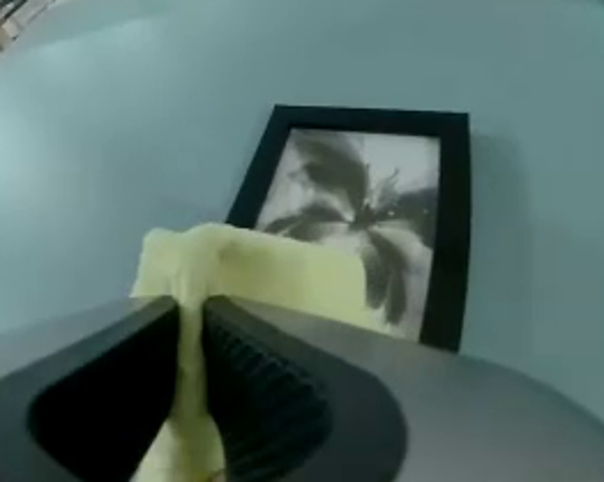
> quick check: pixel [453, 178] or pixel [187, 354] closer to cam?
pixel [187, 354]
> Pixel [319, 38] is how far from the camera, in millimeters?
246 mm
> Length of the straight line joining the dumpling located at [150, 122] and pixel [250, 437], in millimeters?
dumpling not visible
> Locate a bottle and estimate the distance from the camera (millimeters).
bottle not visible
> Looking at this photo, what's the depth of the cloth located at [231, 280], in millimeters?
104 mm
